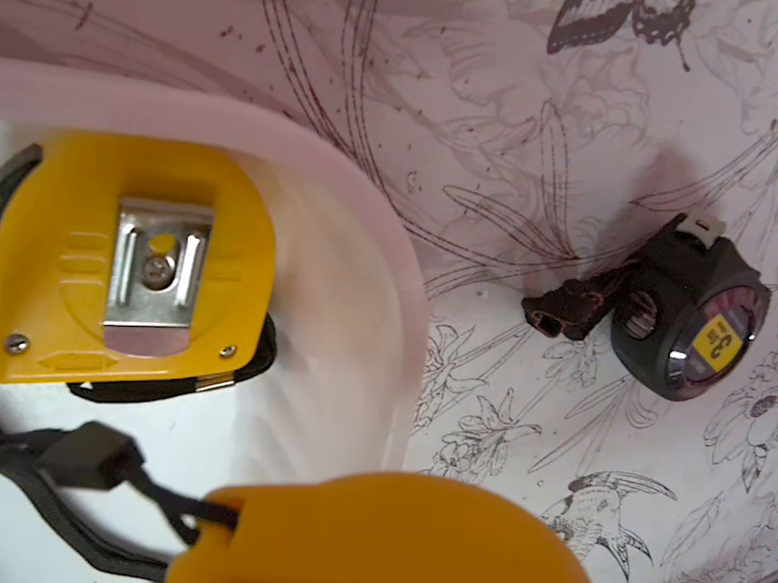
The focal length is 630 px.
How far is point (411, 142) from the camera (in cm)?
18.1
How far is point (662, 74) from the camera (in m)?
0.214
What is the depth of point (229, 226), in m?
0.139
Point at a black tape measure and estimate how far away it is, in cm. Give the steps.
Location: (688, 296)
Opposite edges: (624, 262), (696, 394)
Apparent span = sqrt((696 - 624)**2 + (394 - 262)**2) = 150 px
True span ~ 5.7 cm
Depth = focal length * true span / apparent span = 630 * 5.7 / 150 = 23.9 cm
